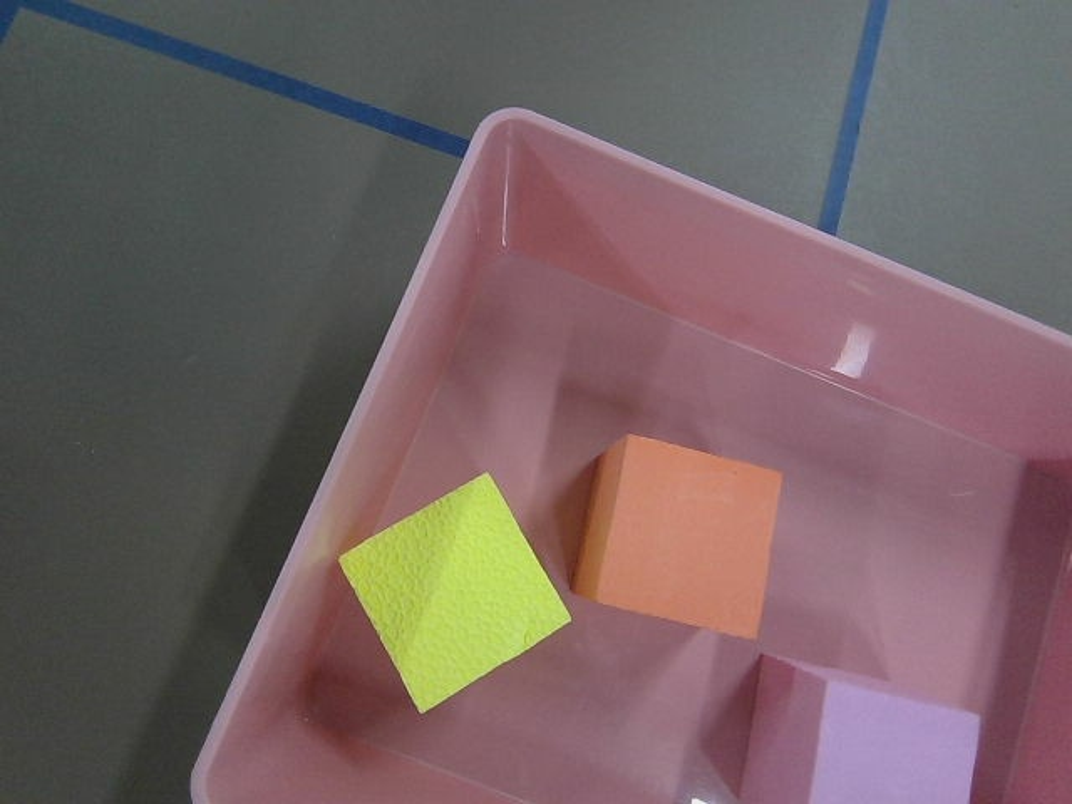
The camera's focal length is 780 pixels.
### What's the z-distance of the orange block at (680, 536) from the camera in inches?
11.2 in.

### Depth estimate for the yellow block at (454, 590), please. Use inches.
10.8 in.

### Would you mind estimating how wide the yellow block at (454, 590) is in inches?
2.4 in.

